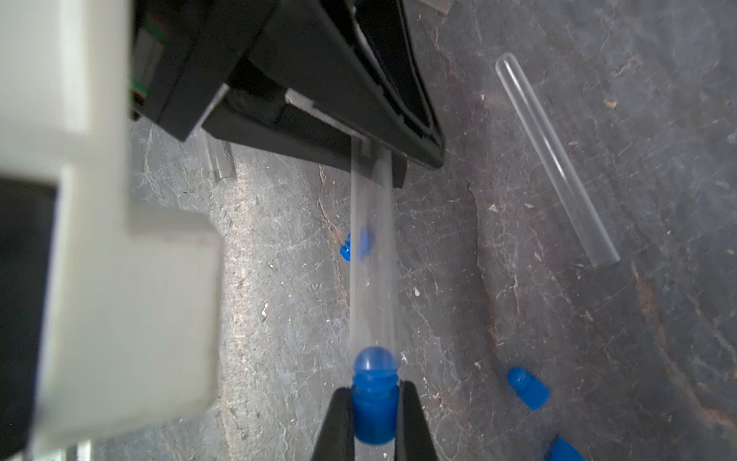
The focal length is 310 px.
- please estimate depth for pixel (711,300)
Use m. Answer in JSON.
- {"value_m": 0.205}
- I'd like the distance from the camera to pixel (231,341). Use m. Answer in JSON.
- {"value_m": 0.206}
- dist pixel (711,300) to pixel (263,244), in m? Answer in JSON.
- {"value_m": 0.303}
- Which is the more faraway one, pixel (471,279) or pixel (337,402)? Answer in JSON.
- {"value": "pixel (471,279)"}
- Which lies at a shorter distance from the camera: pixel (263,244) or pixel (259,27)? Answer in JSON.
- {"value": "pixel (259,27)"}
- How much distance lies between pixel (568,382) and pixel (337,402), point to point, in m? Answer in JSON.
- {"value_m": 0.183}
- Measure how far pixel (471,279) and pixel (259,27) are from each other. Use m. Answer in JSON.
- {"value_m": 0.185}
